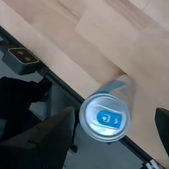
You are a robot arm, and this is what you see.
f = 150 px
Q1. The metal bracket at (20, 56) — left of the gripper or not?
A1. yes

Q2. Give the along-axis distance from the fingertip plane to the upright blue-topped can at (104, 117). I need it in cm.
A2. 4.1 centimetres ahead.

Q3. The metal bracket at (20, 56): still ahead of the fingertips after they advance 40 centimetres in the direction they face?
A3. no

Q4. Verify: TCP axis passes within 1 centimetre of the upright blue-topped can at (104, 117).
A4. no

